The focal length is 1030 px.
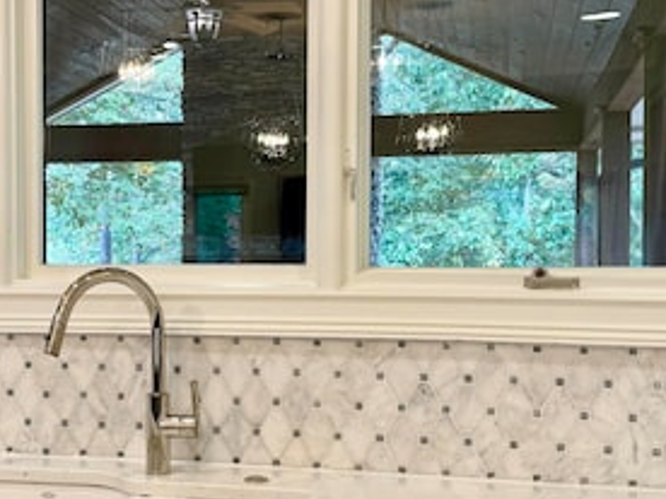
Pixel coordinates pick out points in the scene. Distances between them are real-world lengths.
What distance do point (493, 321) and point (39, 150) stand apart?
0.97 metres

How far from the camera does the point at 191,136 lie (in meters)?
2.04

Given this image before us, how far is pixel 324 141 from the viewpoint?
1945mm

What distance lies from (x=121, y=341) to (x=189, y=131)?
437 millimetres

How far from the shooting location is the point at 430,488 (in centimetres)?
181

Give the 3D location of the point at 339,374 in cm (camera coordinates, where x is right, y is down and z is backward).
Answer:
(1, 23, -192)

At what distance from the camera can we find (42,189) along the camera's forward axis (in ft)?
6.84

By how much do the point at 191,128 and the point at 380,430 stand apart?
694mm

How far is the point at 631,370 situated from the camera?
1.84m

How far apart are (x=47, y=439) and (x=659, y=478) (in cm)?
114

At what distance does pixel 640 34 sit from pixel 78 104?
108cm

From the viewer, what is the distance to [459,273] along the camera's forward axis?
6.34ft

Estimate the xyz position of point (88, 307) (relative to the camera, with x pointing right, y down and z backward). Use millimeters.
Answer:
(-481, 114, -1993)

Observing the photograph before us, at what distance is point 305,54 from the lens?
6.54 feet

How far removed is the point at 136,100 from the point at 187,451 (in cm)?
71

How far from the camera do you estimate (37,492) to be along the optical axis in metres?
1.89

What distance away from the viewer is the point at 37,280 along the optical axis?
81.0 inches

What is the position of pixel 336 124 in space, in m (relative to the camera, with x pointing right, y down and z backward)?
(0.00, -0.23, -1.94)
